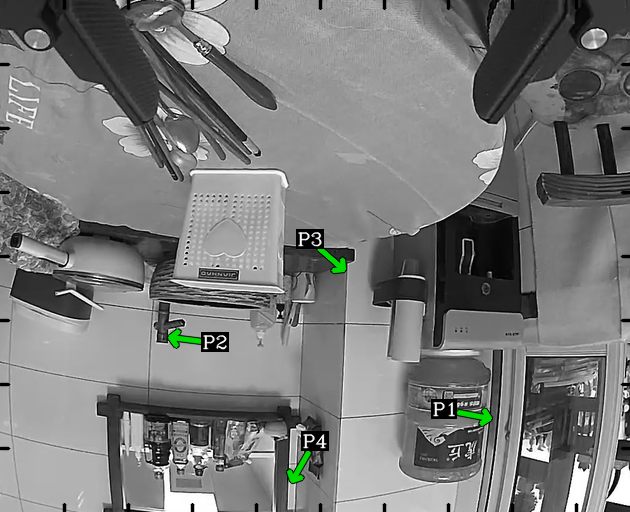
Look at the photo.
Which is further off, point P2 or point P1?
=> Point P2
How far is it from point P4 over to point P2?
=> ~77 cm
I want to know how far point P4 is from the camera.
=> ~142 cm
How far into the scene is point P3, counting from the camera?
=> ~124 cm
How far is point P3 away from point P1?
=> ~73 cm
